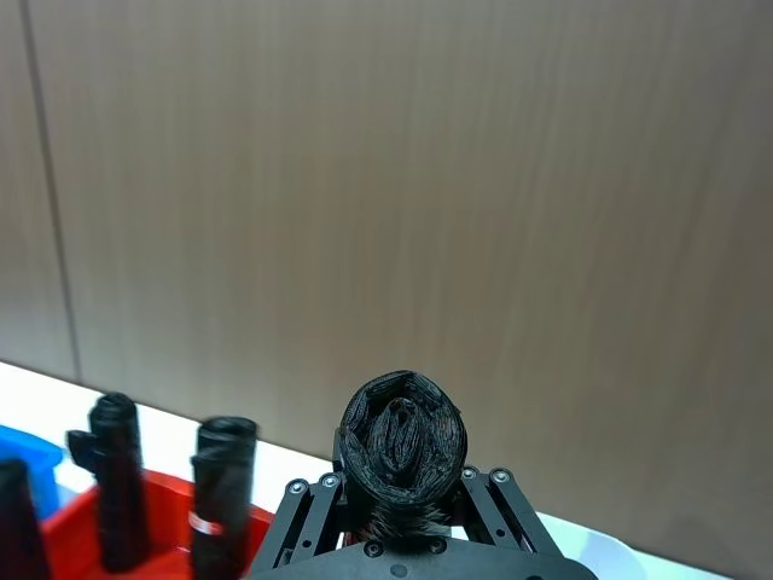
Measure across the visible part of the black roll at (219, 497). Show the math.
Real span ≈ 4.0 cm
Edges: (194, 496), (248, 500)
Apparent span = √((248 − 194)² + (500 − 496)²) = 54 px
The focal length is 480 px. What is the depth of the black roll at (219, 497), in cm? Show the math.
Depth = focal length × real span / apparent span = 480 × 4.0 / 54 = 35.6 cm
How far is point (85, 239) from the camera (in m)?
0.580
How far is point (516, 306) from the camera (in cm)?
45.2
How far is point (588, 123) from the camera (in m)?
0.386
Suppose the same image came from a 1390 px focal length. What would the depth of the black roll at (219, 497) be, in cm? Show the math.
Depth = focal length × real span / apparent span = 1390 × 4.0 / 54 = 103.0 cm
